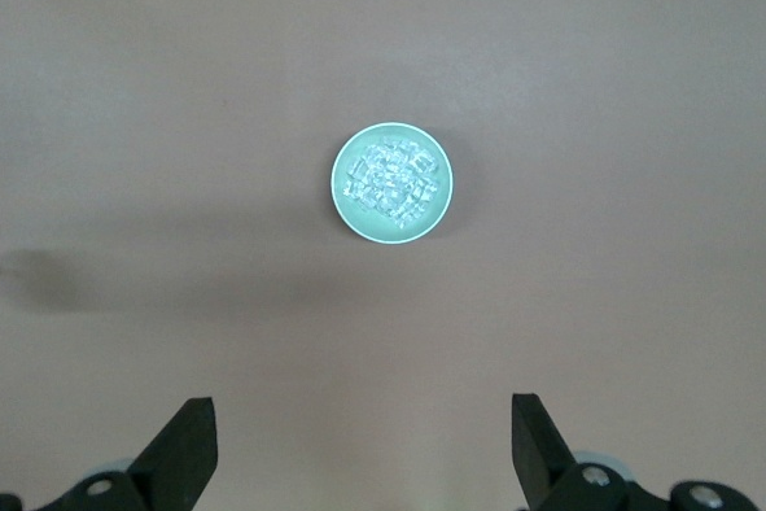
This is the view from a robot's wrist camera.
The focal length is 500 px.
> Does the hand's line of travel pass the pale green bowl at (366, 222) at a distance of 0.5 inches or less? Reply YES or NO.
NO
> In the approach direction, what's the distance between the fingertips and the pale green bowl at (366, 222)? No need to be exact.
The along-axis distance from the fingertips to the pale green bowl at (366, 222) works out to 17 inches.
